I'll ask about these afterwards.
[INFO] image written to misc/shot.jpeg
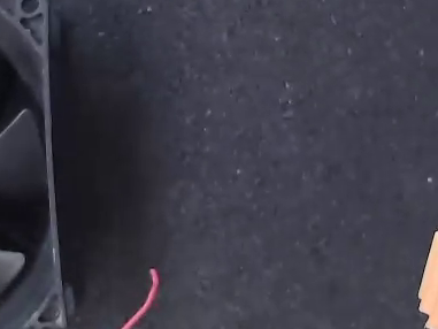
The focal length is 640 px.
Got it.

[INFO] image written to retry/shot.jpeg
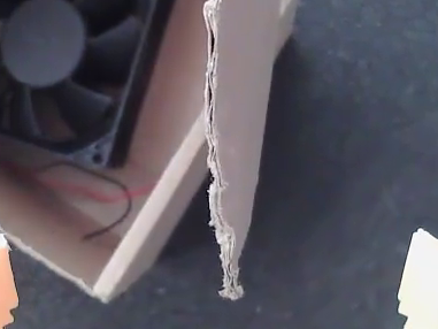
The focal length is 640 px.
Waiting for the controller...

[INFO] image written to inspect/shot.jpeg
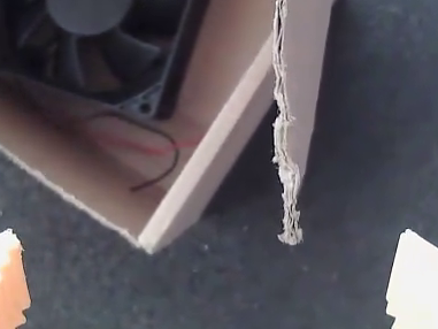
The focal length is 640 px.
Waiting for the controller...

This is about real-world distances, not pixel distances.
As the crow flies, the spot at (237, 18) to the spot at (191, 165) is 10.6 cm.
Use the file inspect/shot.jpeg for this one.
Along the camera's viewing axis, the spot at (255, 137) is 28.4 cm out.
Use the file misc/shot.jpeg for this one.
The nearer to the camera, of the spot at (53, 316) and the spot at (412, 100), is the spot at (53, 316).
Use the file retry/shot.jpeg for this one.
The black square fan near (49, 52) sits 26.9 cm from the camera.
